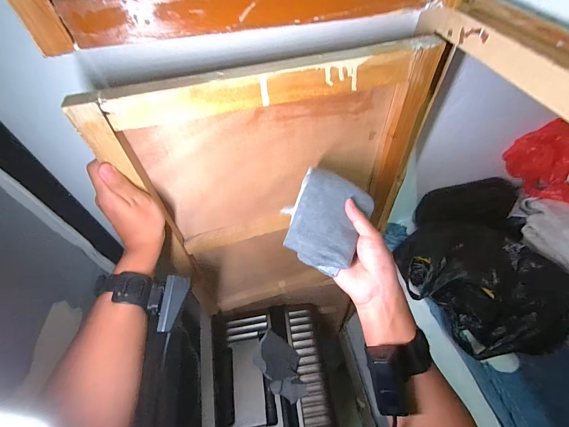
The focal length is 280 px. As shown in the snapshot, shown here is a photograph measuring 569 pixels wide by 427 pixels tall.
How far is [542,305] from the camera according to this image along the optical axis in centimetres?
48.7

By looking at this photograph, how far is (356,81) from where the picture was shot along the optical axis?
1.054ft

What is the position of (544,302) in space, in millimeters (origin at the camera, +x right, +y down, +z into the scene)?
(455, 156, 487)

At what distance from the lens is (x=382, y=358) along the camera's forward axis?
0.286 metres

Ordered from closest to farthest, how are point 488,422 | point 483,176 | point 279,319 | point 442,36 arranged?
point 442,36 < point 488,422 < point 483,176 < point 279,319

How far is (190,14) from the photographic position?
24.8cm

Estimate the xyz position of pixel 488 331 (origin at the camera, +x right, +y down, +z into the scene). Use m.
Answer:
(0.379, 0.219, 0.517)

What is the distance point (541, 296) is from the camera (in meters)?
0.491

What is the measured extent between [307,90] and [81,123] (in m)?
0.236

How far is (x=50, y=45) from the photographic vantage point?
245mm

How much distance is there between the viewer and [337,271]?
1.158ft

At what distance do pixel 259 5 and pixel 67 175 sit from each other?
0.392 meters

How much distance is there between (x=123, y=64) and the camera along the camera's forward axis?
34.0 cm

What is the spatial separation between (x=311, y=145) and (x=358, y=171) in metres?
0.130

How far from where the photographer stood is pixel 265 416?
27.31 inches

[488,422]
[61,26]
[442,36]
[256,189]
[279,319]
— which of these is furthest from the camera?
[279,319]

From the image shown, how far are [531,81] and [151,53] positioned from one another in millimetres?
396

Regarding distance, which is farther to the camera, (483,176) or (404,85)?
(483,176)

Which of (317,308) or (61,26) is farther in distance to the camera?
(317,308)

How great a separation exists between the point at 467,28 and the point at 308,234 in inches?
10.89

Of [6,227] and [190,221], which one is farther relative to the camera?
[190,221]

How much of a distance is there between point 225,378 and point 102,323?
1.806ft

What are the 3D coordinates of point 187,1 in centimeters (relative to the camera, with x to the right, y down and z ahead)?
(-8.4, -18.3, 24.0)
